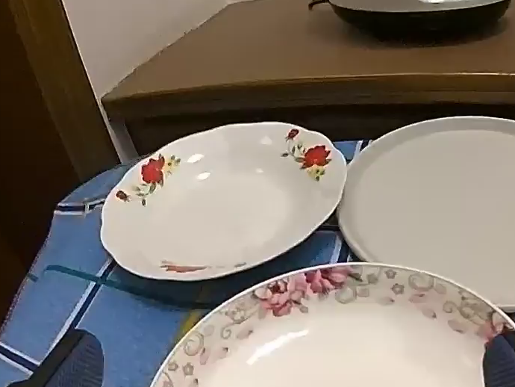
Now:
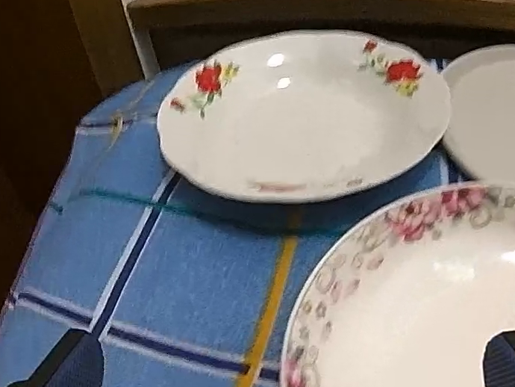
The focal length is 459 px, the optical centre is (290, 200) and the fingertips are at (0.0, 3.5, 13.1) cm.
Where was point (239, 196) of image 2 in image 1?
[151, 275]
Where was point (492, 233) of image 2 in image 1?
[358, 308]
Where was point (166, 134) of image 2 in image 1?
[107, 222]
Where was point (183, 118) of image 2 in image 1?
[126, 206]
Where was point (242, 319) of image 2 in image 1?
[143, 375]
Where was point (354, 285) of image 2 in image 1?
[224, 351]
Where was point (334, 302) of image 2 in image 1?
[202, 363]
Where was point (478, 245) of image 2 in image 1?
[344, 318]
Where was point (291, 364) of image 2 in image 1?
out of view
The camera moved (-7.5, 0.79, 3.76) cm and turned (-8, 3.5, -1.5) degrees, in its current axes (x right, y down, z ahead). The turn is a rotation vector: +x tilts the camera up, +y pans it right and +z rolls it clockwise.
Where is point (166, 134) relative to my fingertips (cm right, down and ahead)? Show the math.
Match in image 1: (107, 222)
Lens distortion: too large to triangulate
Depth by eye ≈ 25.7 cm
Right of the camera ≈ -7.2 cm
Down from the camera ≈ -3.8 cm
Offset = (right, down, depth) - fingertips = (-7.2, -3.8, 25.7) - (0.0, 3.5, 13.1) = (-7.2, -7.3, 12.6) cm
Between the fingers? no
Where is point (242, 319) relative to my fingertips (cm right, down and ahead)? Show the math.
Match in image 1: (143, 375)
Lens distortion: too large to triangulate
Depth by eye ≈ 19.6 cm
Right of the camera = (x - centre x) · depth / focal length = (242 - 290) · 19.6 / 459 = -2.0 cm
Down from the camera = (y - centre y) · depth / focal length = (319 - 200) · 19.6 / 459 = 5.1 cm
Offset = (right, down, depth) - fingertips = (-2.0, 5.1, 19.6) - (0.0, 3.5, 13.1) = (-2.0, 1.6, 6.5) cm
Between the fingers? no
